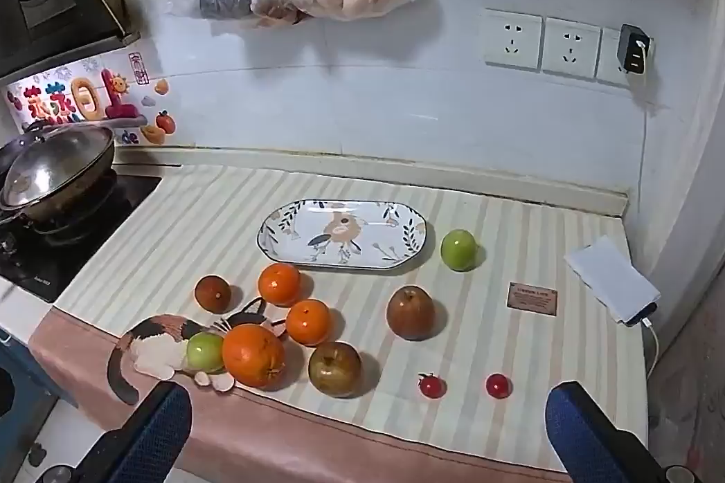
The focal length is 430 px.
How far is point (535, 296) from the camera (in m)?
0.591
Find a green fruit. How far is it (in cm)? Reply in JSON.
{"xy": [458, 246], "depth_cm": 61.1}
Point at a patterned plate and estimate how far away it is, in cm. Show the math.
Position in the image: (311, 231)
Edge pixels: (258, 232), (426, 236)
Apparent size = √((426 - 258)² + (236 - 232)²) = 168 px
Actual size ≈ 27.7 cm
Distance = focal length · actual size / apparent size = 430 · 27.7 / 168 = 70.9 cm
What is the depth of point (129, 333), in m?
0.605
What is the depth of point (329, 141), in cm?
81.0
